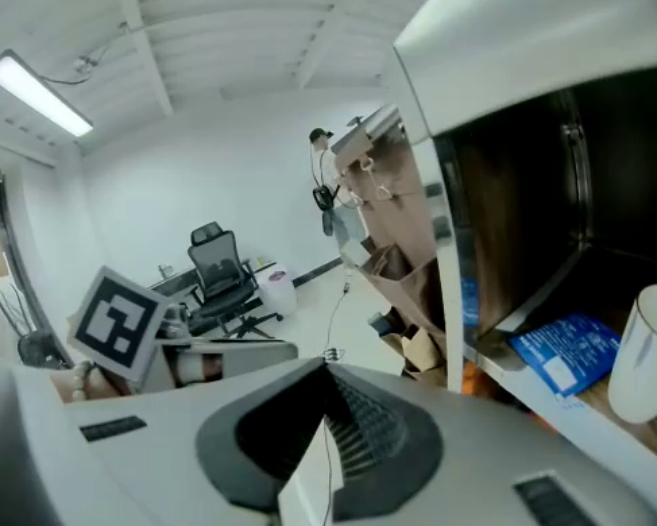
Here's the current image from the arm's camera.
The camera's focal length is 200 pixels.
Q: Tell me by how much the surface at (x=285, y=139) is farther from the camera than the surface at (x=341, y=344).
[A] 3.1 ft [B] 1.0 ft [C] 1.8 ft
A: [A]
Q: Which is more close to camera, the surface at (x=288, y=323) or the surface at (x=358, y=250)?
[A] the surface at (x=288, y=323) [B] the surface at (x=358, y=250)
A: [B]
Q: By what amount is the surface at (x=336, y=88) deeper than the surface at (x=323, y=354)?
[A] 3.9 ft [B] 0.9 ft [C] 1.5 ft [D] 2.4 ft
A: [A]
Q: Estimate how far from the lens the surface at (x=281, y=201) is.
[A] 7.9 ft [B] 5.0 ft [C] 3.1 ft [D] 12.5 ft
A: [A]
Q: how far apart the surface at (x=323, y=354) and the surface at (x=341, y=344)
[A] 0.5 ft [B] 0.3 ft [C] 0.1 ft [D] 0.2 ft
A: [A]
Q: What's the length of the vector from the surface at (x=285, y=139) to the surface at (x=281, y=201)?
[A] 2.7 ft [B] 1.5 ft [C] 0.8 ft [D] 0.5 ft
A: [A]
